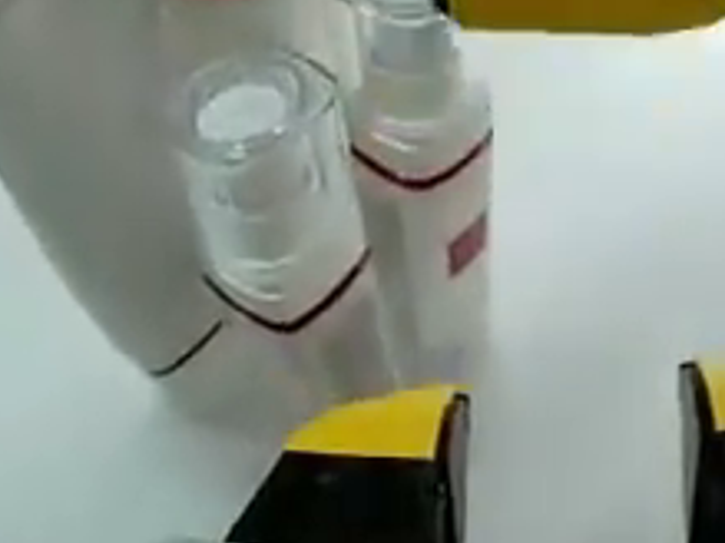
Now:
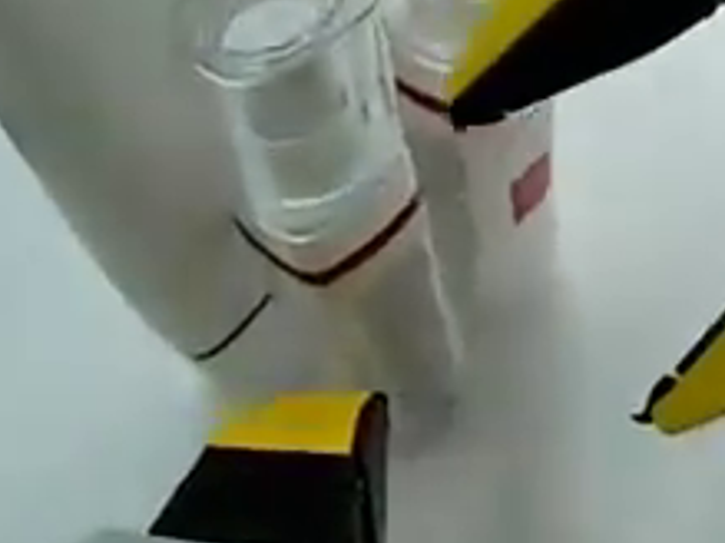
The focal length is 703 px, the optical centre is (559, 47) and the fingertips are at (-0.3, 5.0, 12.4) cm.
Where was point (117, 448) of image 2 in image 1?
[77, 444]
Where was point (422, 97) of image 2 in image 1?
[373, 164]
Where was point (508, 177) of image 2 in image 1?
[445, 237]
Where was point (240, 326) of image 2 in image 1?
[193, 348]
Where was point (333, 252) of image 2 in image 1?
[296, 308]
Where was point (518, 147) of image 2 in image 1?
[453, 211]
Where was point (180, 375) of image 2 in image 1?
[137, 384]
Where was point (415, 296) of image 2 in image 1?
[363, 339]
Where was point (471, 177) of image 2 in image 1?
[411, 237]
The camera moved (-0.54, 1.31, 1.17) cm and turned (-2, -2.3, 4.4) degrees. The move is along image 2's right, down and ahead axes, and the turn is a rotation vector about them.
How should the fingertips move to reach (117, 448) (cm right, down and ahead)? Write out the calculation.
In image 1: (77, 444)
Lens distortion: too large to triangulate
Depth ≈ 14.0 cm
Right of the camera ≈ -12.1 cm
Down from the camera ≈ 11.0 cm
Offset = (right, down, depth) − fingertips = (-12.1, 11.0, 14.0) − (-0.3, 5.0, 12.4) = (-11.8, 6.0, 1.6) cm
Between the fingers? no
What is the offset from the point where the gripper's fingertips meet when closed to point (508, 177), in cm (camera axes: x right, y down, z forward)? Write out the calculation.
In image 1: (445, 237)
Lens distortion: too large to triangulate
Depth ≈ 14.9 cm
Right of the camera = (x − centre x) × depth / focal length = (508 − 559) × 14.9 / 703 = -1.1 cm
Down from the camera = (y − centre y) × depth / focal length = (177 − 47) × 14.9 / 703 = 2.8 cm
Offset = (right, down, depth) − fingertips = (-1.1, 2.8, 14.9) − (-0.3, 5.0, 12.4) = (-0.8, -2.2, 2.5) cm
Between the fingers? no
